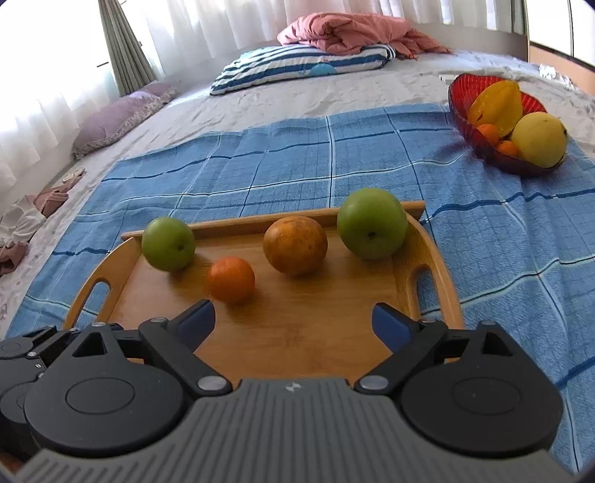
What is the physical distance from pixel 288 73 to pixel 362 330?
92.3cm

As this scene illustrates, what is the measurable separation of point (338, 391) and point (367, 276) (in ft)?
0.584

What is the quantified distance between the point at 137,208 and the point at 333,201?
300 millimetres

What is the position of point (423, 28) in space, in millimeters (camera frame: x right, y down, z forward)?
(672, -1086, 1021)

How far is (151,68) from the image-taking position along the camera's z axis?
1.254 metres

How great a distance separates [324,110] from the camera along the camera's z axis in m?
0.560

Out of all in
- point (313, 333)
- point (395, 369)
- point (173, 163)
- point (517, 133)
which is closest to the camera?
point (395, 369)

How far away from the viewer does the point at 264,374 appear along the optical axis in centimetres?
18.3

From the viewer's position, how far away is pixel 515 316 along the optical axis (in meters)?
0.157

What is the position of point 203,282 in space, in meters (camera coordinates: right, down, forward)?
(-0.088, 0.045, 0.259)

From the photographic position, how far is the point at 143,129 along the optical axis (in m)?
0.909

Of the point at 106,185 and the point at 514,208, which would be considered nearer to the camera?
the point at 514,208

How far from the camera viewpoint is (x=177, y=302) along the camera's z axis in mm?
248

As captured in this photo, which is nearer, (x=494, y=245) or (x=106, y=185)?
(x=494, y=245)

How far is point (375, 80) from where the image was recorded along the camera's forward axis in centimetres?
68.6

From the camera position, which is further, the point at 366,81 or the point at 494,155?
the point at 366,81

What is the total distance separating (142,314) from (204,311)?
0.176 meters

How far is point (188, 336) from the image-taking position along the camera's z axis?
10.1 centimetres

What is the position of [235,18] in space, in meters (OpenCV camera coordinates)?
(-0.311, -1.158, 1.115)

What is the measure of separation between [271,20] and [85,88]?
3.416ft

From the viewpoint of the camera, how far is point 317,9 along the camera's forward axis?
3.469 ft

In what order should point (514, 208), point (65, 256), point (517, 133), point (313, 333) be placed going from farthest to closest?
point (65, 256)
point (517, 133)
point (514, 208)
point (313, 333)

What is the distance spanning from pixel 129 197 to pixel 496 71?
1.104 m
